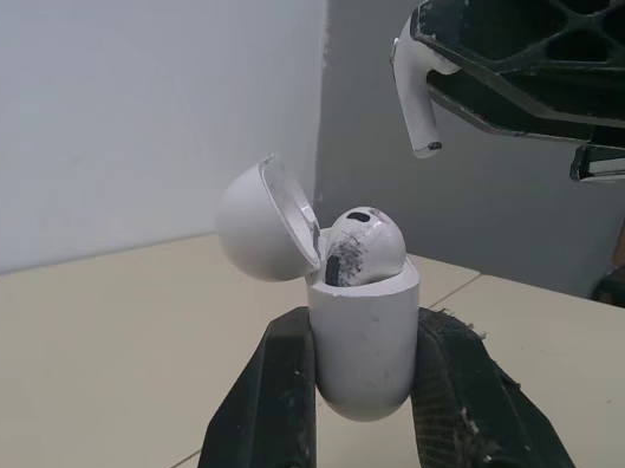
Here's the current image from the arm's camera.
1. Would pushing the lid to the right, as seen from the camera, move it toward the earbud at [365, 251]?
yes
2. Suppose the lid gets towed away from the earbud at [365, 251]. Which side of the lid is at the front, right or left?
left
